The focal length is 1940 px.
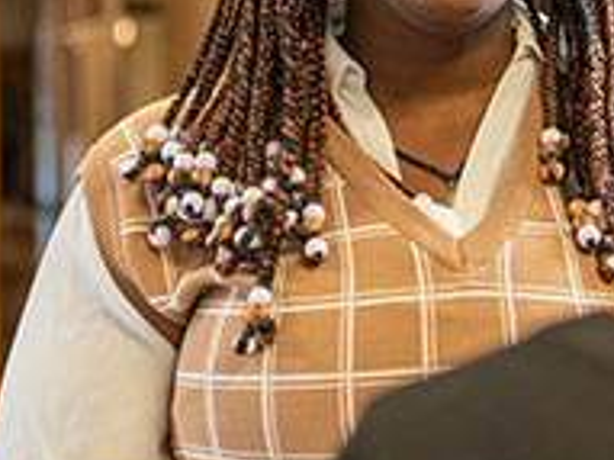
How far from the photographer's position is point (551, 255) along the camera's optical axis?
1329 millimetres

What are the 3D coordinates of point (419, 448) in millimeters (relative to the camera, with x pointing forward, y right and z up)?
(531, 31, -60)

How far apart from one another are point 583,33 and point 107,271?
0.39 metres

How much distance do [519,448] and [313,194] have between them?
84 cm

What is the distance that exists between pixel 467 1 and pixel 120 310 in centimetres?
32

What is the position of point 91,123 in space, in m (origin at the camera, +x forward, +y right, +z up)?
(11.75, -1.27, 0.63)

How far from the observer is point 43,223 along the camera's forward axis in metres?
6.32

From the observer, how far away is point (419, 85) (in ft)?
4.59

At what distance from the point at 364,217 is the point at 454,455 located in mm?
817

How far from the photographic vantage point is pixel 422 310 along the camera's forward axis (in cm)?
129

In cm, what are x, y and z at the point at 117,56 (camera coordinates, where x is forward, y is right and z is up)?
(1091, -104, 96)

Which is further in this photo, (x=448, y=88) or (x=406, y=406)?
(x=448, y=88)

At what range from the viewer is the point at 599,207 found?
4.41 feet

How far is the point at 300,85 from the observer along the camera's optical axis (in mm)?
1403

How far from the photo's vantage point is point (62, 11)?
1361 centimetres

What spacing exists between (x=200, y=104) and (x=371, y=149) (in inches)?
5.8

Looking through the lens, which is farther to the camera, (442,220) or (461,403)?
(442,220)

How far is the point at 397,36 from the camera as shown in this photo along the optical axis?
4.60 ft

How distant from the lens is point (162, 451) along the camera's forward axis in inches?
53.4

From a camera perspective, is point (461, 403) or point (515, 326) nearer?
point (461, 403)
